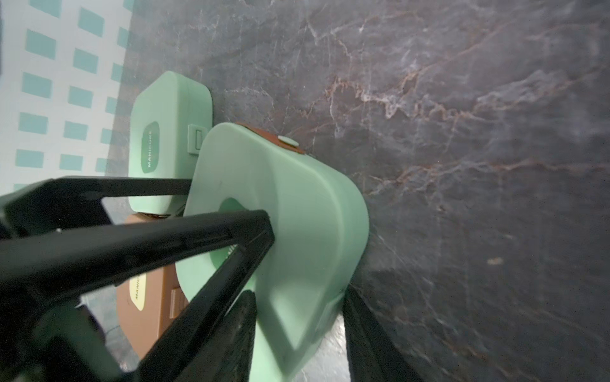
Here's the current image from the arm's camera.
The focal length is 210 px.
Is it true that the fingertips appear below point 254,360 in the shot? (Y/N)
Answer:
N.
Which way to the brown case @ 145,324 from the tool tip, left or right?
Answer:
Measured against the claw, the brown case @ 145,324 lies left.
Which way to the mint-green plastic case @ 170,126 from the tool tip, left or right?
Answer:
Measured against the claw, the mint-green plastic case @ 170,126 lies left.
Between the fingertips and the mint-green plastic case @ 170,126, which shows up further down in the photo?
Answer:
In the photo, the fingertips appear further down.
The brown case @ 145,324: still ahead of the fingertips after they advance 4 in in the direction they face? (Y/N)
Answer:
N
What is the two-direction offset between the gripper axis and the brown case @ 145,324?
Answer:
To center the brown case @ 145,324 on the tool axis, the gripper moves 13.0 cm left and 8.7 cm down.
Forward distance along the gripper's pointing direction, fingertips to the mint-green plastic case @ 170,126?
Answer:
Projected onto the approach axis, the distance from the fingertips to the mint-green plastic case @ 170,126 comes to 10.5 cm.
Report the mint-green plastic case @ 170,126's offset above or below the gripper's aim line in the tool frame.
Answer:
In the gripper's own frame, the vertical correction needed to align with the mint-green plastic case @ 170,126 is 5.2 cm up.
